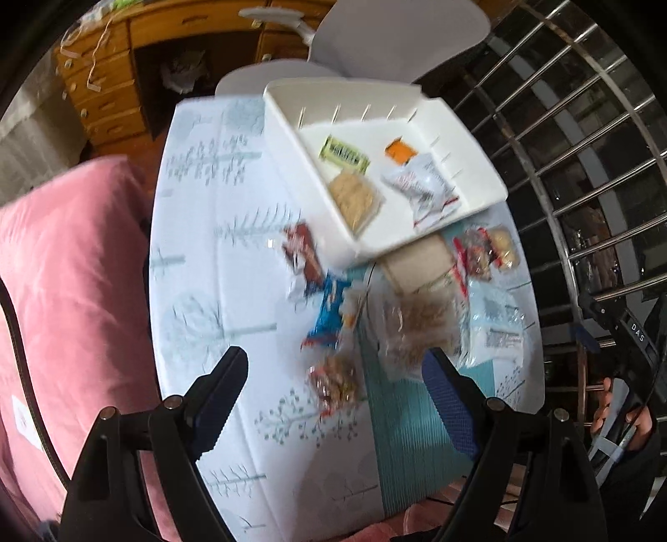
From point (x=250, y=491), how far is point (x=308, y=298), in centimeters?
Estimated: 23.8 cm.
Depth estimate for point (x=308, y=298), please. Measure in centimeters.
The depth is 28.3 cm.
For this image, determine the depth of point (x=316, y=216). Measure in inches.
The depth is 10.3 in.
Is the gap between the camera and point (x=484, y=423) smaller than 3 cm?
no
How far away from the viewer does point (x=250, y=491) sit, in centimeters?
It's roughly 20.7 cm from the lens.
